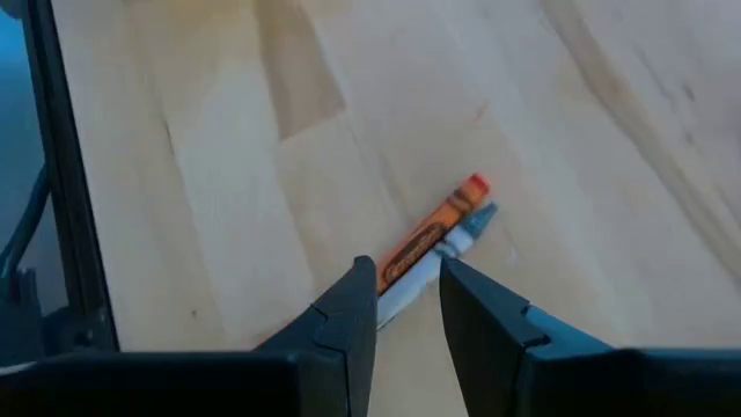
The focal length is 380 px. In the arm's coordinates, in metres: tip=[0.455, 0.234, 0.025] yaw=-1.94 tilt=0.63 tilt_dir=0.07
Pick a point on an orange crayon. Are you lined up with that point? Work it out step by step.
Orange crayon: at (467, 197)
Spot straight below the gripper: (427, 275)
Offset right in the picture ≈ 0.015 m
Offset up in the picture ≈ 0.026 m
Picture right, in the arm's axes = (cos(yaw), sin(yaw)) = (cos(-1.94), sin(-1.94)) = (-0.361, -0.933)
Picture up, in the arm's axes = (-sin(yaw), cos(yaw)) = (0.933, -0.361)
Move = offset right × picture right + offset up × picture up = 0.015 × (-0.361, -0.933) + 0.026 × (0.933, -0.361) = (0.019, -0.023) m
New position = tip + move = (0.455, 0.234) + (0.019, -0.023) = (0.474, 0.211) m
Distance to move = √(0.019² + (-0.023)²) = 0.030 m
Lined up (within 0.02 m)? 0.030 ≥ 0.02, so no
